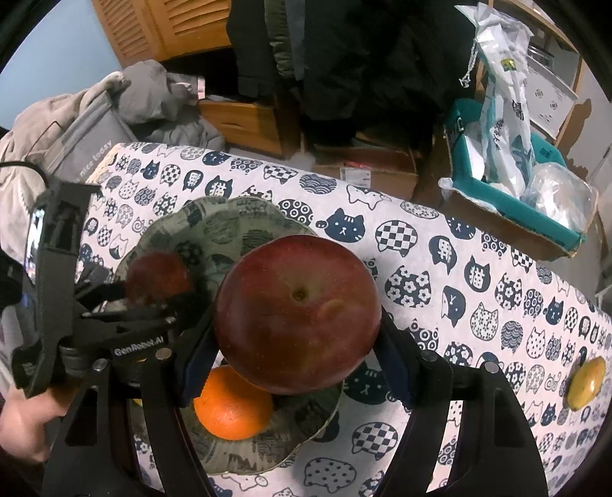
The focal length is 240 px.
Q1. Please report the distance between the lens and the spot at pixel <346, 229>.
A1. 22.6 centimetres

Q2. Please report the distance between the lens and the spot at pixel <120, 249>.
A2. 27.2 centimetres

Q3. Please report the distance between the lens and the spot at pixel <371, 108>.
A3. 44.6 centimetres

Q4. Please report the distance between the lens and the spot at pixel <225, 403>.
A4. 12.7 centimetres

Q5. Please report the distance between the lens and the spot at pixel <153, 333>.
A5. 12.2 centimetres

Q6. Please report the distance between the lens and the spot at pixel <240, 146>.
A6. 81.1 centimetres

